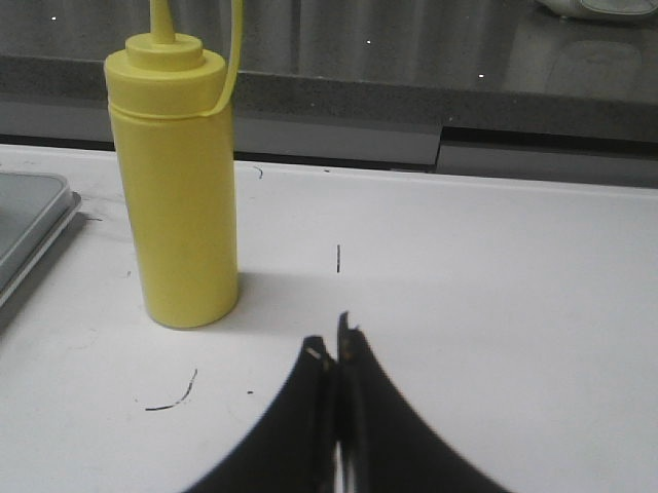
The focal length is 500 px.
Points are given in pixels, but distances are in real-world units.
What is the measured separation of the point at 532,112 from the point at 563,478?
0.35 metres

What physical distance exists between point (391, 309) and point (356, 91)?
0.23 metres

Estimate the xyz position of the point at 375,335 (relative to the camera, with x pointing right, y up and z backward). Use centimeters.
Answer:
(3.3, -6.7, -33.4)

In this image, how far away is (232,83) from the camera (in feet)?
0.85

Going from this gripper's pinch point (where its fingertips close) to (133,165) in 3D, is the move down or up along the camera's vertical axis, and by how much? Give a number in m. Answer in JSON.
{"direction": "up", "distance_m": 0.066}

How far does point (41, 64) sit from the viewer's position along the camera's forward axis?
1.576ft

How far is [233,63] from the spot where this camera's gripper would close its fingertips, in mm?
186

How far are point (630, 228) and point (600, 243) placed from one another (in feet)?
0.17

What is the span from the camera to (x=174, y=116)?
24.3 cm

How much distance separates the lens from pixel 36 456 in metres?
0.25

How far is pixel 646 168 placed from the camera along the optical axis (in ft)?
1.77

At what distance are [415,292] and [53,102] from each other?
0.40 meters

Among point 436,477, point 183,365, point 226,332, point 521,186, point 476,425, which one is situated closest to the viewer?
point 436,477

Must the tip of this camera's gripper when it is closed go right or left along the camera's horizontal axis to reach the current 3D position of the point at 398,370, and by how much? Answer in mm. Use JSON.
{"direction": "right", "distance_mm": 41}

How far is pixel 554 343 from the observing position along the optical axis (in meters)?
0.34

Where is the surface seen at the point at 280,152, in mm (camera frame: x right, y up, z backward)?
(-49, 88, -541)

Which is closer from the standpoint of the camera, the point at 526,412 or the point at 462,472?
the point at 462,472

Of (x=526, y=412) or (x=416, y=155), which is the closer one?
(x=526, y=412)

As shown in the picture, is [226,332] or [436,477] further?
[226,332]

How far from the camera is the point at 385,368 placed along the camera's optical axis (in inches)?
12.25

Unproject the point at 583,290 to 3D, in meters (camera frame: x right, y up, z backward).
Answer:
(0.197, -0.042, -0.390)

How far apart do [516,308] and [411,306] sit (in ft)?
0.25

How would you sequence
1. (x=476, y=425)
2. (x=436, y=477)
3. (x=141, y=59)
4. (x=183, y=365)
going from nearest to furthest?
(x=436, y=477) < (x=141, y=59) < (x=476, y=425) < (x=183, y=365)

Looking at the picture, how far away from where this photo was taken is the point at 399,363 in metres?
0.32

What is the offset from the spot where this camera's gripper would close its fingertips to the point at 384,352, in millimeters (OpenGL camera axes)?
(34, -43, -205)

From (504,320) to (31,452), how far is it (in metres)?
0.29

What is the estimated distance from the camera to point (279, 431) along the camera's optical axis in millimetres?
74
